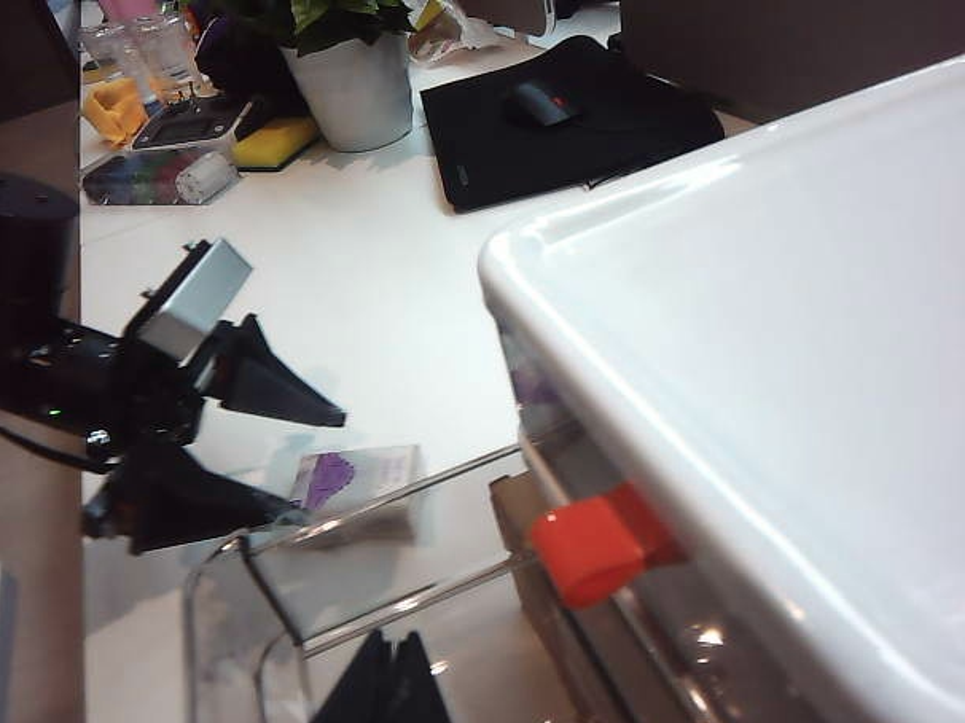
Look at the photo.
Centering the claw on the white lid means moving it 2.2 inches right and 1.0 inches up.
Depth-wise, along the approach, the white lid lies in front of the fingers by 2.0 inches.
